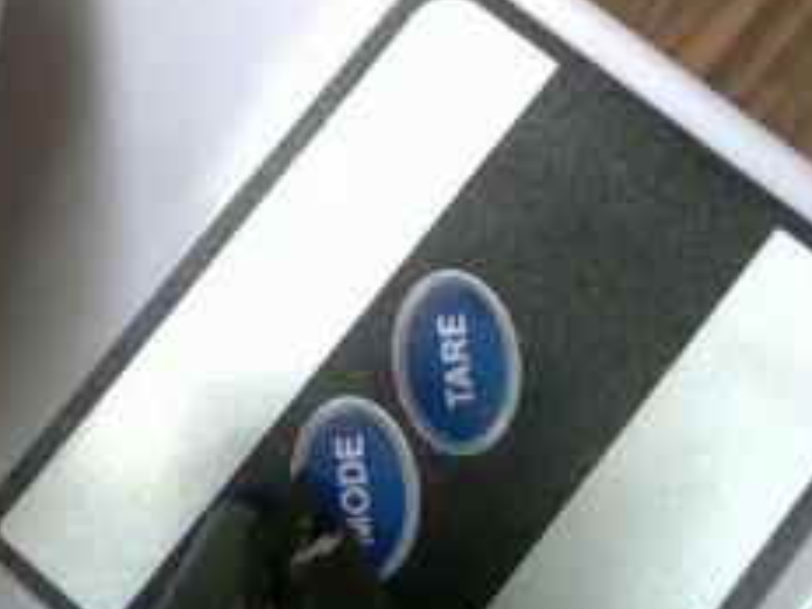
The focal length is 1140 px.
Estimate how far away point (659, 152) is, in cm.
10.2
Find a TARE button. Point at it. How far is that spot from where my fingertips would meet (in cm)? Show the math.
Where the fingertips would meet: at (283, 566), depth ≈ 9.5 cm
TARE button: at (456, 365), depth ≈ 10.0 cm
Ahead = object depth − fingertip depth = 10.0 − 9.5 = 0.5 cm
Right of the fingertips ≈ 1.5 cm
Down from the fingertips ≈ -1.6 cm
Total distance = √(ahead² + right² + down²) = √(0.5² + 1.5² + (-1.6)²) = 2.2 cm
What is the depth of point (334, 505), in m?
0.098
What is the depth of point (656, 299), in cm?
10.0
